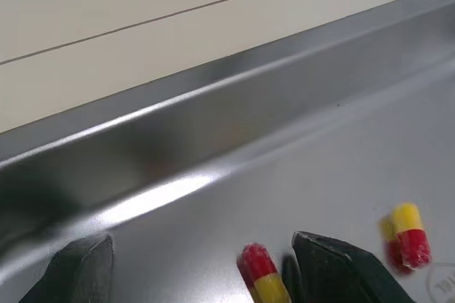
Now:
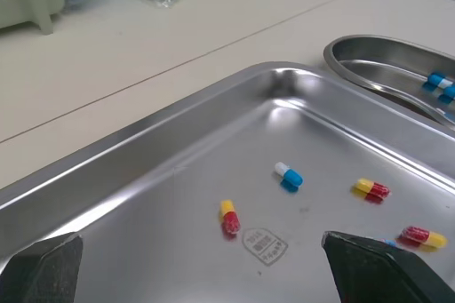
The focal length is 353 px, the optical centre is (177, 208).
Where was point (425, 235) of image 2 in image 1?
out of view
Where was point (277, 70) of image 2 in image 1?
out of view
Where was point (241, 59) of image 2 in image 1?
out of view
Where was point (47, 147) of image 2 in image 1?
[116, 70]
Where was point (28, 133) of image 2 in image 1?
[94, 46]
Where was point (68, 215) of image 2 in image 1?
[127, 188]
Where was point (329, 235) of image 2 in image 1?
on the gripper
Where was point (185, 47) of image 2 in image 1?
out of view
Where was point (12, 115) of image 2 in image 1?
[78, 18]
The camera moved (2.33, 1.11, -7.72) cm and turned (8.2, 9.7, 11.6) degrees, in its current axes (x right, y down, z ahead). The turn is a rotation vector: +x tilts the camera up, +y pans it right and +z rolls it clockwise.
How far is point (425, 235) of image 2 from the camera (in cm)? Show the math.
In image 1: out of view, so can't triangulate
Depth by eye ≈ 19.2 cm
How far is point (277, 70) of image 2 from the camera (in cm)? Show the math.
In image 1: out of view, so can't triangulate
Depth by eye ≈ 27.3 cm
